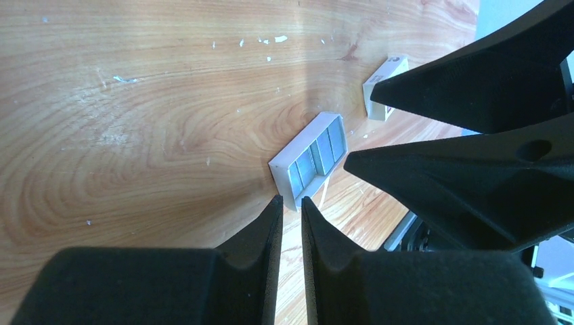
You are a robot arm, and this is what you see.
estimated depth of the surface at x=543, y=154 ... 4 in
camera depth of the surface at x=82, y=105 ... 3 in
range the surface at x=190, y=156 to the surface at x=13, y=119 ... 2 in
